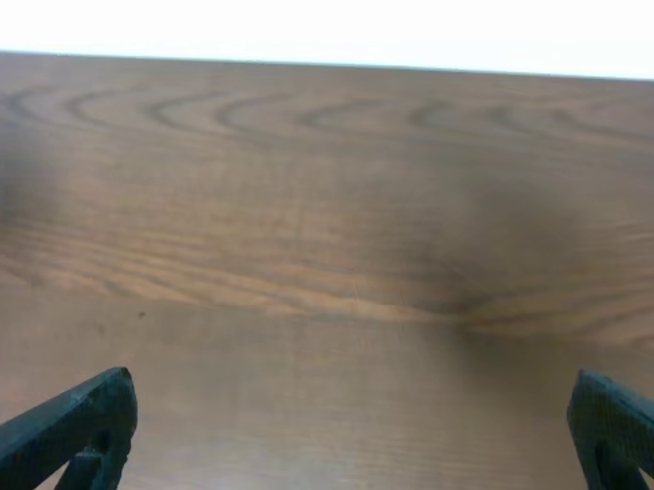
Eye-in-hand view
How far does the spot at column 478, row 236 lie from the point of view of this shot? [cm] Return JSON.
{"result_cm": 43.6}
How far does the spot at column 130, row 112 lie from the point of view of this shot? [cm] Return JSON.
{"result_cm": 56.4}
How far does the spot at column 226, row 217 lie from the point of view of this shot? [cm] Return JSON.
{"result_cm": 47.3}
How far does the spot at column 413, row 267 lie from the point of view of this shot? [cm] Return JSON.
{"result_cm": 42.5}
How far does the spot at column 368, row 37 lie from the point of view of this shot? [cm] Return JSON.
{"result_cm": 52.5}
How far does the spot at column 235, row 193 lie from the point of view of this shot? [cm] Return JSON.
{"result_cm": 48.7}
